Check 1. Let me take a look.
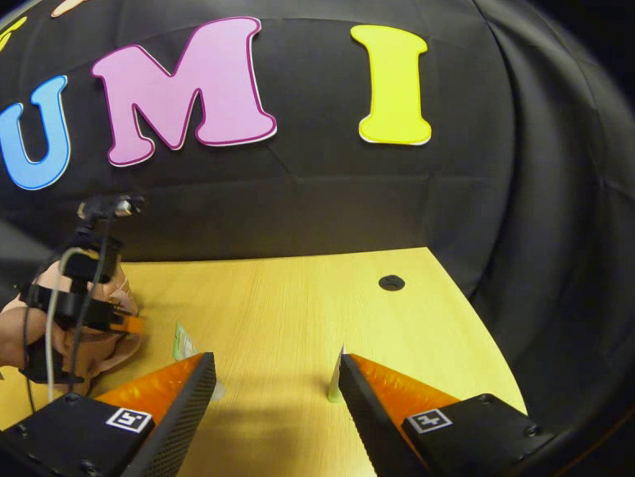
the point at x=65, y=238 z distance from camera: 0.50 m
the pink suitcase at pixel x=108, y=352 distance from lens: 0.27 m
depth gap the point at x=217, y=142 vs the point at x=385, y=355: 0.08 m
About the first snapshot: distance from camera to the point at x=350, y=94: 0.43 m
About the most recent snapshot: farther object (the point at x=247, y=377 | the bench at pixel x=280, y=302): the bench at pixel x=280, y=302
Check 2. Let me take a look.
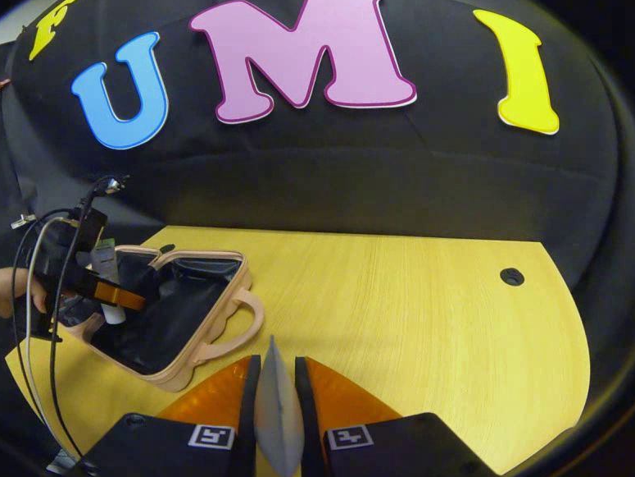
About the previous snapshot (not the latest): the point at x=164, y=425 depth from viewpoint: 0.06 m
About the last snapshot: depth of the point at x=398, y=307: 0.41 m
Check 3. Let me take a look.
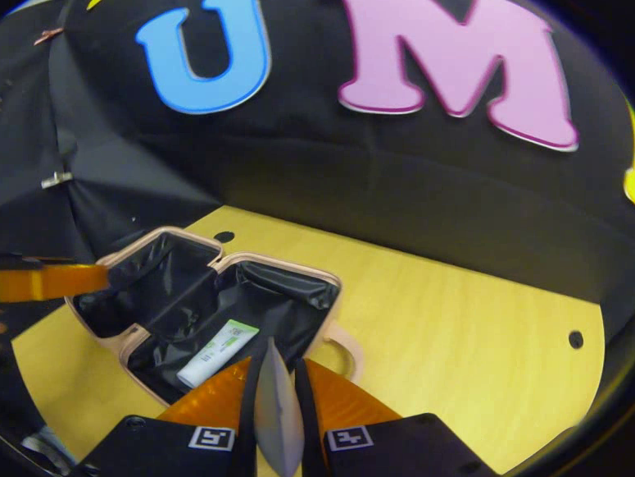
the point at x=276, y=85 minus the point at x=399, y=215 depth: -0.12 m
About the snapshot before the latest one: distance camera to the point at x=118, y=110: 0.41 m
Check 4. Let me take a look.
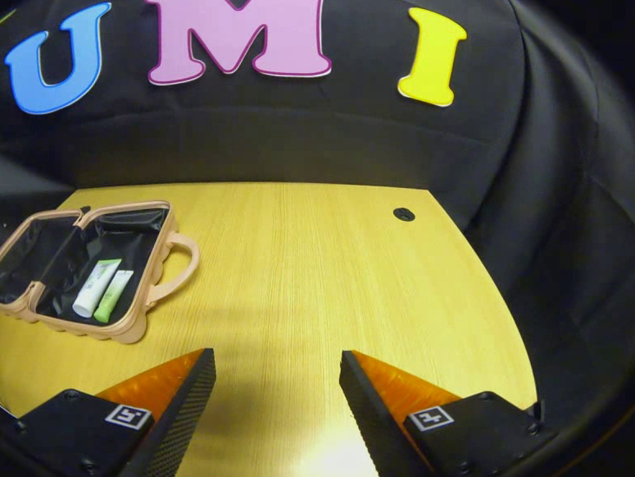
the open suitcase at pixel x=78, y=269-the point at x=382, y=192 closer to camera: the open suitcase at pixel x=78, y=269
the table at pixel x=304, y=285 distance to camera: 0.42 m
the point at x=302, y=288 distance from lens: 0.42 m
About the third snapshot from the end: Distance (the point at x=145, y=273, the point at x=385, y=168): 0.52 m
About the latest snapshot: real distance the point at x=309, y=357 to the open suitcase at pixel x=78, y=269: 0.45 m
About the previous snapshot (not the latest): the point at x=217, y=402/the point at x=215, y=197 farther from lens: the point at x=215, y=197
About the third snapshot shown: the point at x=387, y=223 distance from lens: 0.50 m
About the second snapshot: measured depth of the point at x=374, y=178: 0.48 m
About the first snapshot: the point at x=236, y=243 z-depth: 0.59 m
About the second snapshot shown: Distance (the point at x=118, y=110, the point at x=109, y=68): 0.13 m
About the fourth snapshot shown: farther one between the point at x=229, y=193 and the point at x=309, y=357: the point at x=229, y=193
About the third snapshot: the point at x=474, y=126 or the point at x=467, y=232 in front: the point at x=474, y=126
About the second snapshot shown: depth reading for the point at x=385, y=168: 0.47 m
